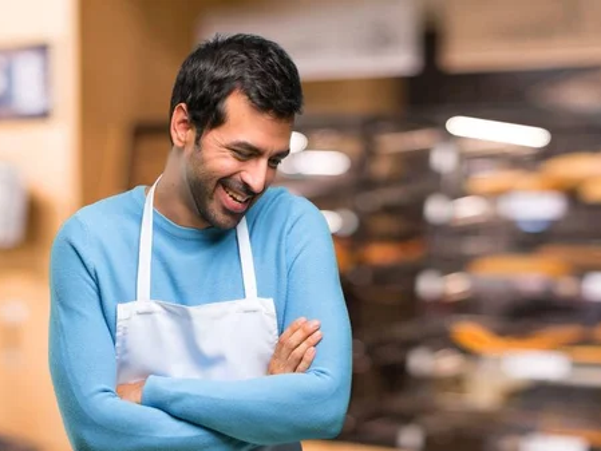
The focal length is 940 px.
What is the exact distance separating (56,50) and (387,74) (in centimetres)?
293

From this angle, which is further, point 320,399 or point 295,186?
point 295,186

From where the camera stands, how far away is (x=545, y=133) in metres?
4.73

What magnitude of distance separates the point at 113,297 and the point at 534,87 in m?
5.31

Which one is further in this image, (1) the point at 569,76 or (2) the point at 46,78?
(1) the point at 569,76

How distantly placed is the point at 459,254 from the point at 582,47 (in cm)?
115

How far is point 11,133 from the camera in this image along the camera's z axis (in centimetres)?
445

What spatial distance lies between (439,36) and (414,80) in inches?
14.8

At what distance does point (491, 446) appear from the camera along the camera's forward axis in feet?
14.6

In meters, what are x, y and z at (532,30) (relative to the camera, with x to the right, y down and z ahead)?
(1.10, -0.93, 4.50)

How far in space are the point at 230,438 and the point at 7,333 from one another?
3.34 metres

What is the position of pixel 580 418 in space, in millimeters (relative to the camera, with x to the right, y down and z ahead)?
(1289, 889, 4360)

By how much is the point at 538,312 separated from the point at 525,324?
117mm

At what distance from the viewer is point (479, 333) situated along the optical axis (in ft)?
14.9

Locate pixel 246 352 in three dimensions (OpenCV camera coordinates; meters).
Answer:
(-0.09, 0.21, 1.53)

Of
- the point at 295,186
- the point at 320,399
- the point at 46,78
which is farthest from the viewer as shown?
the point at 295,186

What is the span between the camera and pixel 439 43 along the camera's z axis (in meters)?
6.77

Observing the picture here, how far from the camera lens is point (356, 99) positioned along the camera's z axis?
21.2 feet

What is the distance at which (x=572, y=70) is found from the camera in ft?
20.0

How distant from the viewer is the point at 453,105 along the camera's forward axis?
21.9 feet

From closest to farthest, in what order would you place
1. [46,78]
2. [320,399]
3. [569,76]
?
1. [320,399]
2. [46,78]
3. [569,76]

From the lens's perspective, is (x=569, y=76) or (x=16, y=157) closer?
(x=16, y=157)

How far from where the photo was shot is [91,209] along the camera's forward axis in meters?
1.51
